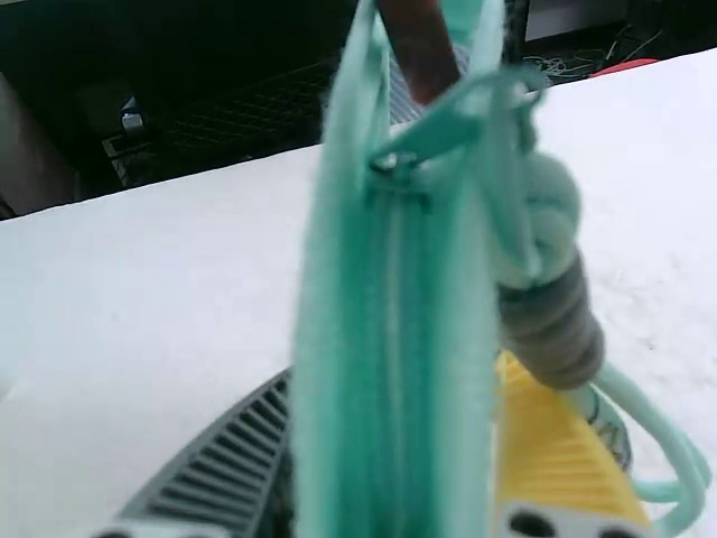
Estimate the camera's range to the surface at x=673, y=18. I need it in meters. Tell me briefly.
The distance from the camera to the surface at x=673, y=18 is 1.682 m.
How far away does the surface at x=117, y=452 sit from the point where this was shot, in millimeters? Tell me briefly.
The range from the camera to the surface at x=117, y=452 is 265 mm.
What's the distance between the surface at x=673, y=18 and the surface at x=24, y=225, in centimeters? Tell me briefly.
Between the surface at x=673, y=18 and the surface at x=24, y=225, the distance is 200.0 cm.
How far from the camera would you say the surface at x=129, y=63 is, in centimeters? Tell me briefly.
Along the camera's viewing axis, the surface at x=129, y=63 is 65.6 cm out.
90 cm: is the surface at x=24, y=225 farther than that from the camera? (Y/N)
N
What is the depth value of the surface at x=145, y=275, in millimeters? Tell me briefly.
Looking through the camera, the surface at x=145, y=275 is about 366 mm away.
